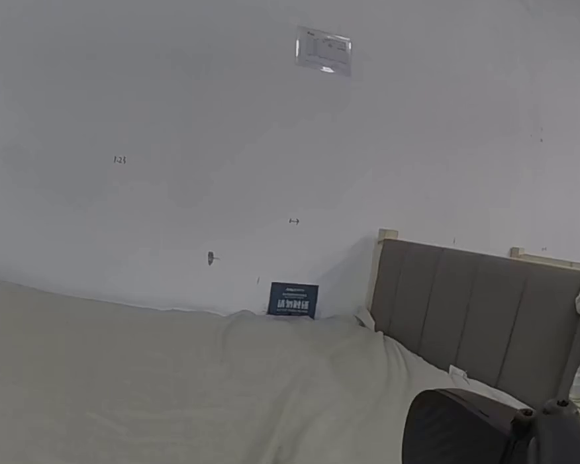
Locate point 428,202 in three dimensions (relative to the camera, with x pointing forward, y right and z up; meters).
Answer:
(1.480, 0.563, 0.111)

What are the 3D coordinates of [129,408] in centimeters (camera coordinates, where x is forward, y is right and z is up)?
(51.6, -23.8, -28.5)

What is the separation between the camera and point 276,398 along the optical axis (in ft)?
2.14

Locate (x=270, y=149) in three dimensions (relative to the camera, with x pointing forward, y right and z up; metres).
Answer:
(1.258, -0.061, 0.277)

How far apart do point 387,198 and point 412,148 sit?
0.758 ft

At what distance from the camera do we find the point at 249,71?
1216mm

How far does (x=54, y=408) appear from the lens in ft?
1.46

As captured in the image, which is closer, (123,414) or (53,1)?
(123,414)

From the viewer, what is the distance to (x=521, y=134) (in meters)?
1.65

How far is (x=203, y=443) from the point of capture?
47.8cm

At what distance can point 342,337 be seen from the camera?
3.596 ft

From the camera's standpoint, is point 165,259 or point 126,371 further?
point 165,259

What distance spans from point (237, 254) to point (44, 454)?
934 millimetres

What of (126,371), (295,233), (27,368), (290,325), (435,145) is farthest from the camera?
(435,145)

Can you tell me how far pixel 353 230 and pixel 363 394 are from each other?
0.74 m

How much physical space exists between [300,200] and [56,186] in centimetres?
82.5

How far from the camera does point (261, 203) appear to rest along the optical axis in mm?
1261

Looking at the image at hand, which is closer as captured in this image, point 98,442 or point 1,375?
point 98,442

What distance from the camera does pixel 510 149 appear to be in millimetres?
1630

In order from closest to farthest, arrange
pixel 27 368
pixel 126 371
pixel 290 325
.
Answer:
pixel 27 368
pixel 126 371
pixel 290 325

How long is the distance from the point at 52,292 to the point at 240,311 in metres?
0.61

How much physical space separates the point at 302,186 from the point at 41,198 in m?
0.89

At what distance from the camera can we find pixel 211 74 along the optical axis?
117.4 cm
